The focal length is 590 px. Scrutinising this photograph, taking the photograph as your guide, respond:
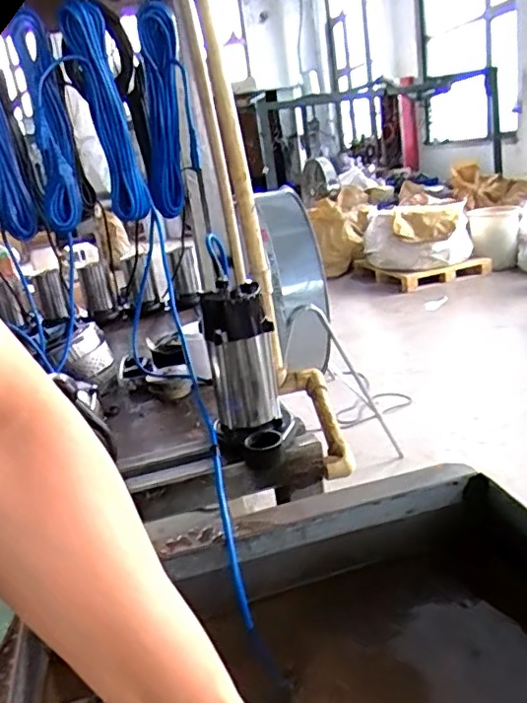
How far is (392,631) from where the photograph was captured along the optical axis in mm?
672

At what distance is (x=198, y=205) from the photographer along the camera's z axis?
1262mm

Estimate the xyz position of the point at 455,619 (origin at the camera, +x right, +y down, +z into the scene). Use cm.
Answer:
(21.6, 30.2, 66.7)

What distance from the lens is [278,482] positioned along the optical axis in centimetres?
86.7

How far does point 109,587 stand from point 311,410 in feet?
2.697

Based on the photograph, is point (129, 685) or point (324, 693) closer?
point (129, 685)

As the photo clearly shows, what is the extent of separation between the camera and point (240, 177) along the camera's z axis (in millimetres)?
1045

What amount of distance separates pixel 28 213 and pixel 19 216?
0.016m

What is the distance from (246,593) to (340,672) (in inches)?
5.14

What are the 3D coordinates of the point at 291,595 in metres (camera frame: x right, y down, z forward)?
(0.033, 0.292, 0.710)

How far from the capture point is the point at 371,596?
71.9 cm

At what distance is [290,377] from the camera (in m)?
1.180

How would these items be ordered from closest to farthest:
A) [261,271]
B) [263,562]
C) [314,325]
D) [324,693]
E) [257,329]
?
1. [324,693]
2. [263,562]
3. [257,329]
4. [261,271]
5. [314,325]

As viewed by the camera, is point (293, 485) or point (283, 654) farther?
point (293, 485)

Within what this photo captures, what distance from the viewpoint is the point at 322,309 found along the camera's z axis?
2080mm

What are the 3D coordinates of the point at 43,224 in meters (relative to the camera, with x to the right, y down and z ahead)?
(-0.390, -0.226, 1.038)

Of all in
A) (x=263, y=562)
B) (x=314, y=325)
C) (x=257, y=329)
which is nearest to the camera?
(x=263, y=562)

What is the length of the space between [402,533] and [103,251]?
3.965 ft

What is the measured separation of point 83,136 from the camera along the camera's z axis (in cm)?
109.0

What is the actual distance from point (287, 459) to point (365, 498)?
166 millimetres

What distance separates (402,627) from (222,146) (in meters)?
0.819

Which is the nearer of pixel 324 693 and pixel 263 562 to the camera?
pixel 324 693

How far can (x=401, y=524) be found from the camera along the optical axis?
0.734 m
